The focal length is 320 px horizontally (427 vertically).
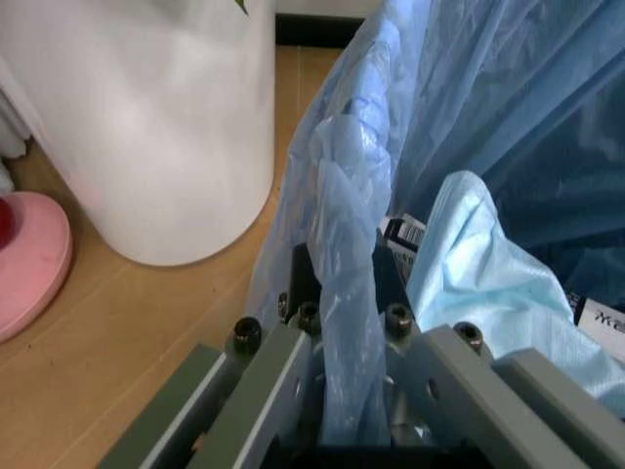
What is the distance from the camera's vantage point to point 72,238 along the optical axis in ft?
1.703

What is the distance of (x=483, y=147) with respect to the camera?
0.199 meters

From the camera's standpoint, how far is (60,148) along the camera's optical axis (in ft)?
1.208

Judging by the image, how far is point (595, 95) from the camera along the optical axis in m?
0.165

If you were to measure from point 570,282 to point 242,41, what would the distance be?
1.084 ft

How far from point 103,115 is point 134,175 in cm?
6.6

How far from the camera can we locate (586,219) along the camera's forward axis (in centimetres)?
19.1

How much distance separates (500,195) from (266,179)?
38.1 centimetres

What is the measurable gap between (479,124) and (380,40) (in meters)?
0.109

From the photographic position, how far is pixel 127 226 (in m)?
0.440

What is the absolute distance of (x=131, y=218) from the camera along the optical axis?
1.401ft

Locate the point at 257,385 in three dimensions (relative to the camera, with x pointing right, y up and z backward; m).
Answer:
(-0.012, -0.026, -0.073)

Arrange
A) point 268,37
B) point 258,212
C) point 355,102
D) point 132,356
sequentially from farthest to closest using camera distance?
point 258,212 → point 132,356 → point 268,37 → point 355,102

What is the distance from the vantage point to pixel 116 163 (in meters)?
0.361

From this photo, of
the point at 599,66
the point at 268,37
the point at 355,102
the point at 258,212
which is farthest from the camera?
the point at 258,212

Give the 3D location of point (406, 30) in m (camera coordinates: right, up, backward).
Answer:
(0.042, 0.067, -0.135)

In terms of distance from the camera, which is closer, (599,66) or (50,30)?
(599,66)

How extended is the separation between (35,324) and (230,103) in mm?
386

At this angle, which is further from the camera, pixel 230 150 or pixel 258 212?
pixel 258 212

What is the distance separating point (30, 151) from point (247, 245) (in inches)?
17.65

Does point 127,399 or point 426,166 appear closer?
point 426,166

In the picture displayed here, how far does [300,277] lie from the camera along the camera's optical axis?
0.115m

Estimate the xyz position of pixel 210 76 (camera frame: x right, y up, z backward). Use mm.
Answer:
(-104, 128, -330)
